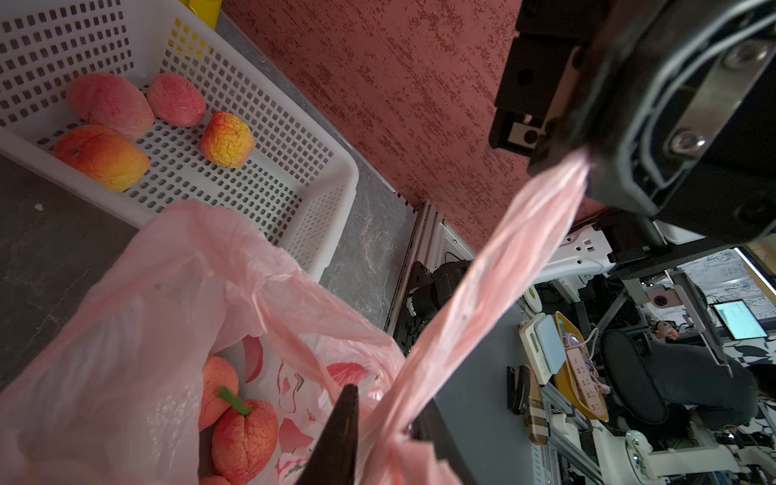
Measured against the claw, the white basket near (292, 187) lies left.
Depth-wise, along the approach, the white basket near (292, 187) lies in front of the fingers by 39.9 cm.
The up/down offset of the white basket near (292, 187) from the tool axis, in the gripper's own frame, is 4.9 cm down.
